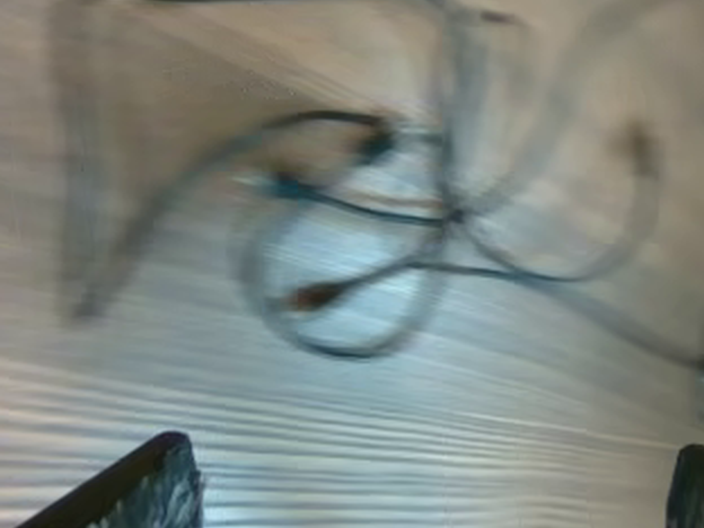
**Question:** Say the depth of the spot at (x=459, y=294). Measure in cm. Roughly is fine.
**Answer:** Its depth is about 37 cm.

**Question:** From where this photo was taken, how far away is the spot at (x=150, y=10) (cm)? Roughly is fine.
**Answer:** About 25 cm.

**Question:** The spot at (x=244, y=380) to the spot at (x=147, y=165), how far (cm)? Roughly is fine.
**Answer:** About 10 cm apart.

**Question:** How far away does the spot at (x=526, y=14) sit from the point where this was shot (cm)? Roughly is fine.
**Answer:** It's about 34 cm away.

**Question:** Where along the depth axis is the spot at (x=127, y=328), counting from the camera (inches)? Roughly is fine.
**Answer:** About 11 in from the camera.

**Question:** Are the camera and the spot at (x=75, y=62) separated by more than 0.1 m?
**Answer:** yes

